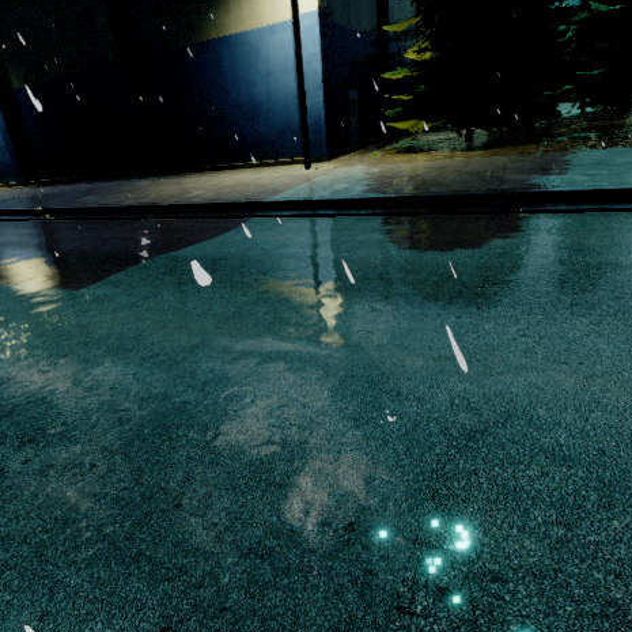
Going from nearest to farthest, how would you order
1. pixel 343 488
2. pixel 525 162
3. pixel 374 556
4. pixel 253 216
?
pixel 374 556 < pixel 343 488 < pixel 253 216 < pixel 525 162

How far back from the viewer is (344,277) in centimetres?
562

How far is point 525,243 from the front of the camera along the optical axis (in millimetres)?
6225

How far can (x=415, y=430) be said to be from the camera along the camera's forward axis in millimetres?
2892

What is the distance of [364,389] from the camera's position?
3.35m

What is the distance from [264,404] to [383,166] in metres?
11.6

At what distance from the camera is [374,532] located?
2208mm

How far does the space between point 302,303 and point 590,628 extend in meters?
3.66

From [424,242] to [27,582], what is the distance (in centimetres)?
610

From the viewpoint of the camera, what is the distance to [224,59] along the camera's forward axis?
18.4 m

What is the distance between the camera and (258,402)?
3267 mm

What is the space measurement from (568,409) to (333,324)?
6.90 feet

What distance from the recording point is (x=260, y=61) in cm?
1797

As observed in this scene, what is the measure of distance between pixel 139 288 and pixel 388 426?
14.3 feet

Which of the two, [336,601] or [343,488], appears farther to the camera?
[343,488]

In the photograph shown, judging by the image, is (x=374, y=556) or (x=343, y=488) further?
(x=343, y=488)

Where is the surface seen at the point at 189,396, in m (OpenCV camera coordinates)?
(-1.03, 0.65, 3.41)

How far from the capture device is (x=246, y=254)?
7.01 m

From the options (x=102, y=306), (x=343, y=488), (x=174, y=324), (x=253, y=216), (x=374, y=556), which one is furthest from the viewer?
(x=253, y=216)

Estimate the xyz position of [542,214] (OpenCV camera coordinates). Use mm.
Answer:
(3669, -1665, 7576)

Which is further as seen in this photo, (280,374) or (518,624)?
(280,374)

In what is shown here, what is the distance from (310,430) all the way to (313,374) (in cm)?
70

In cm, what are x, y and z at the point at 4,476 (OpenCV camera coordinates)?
(-207, 107, 268)
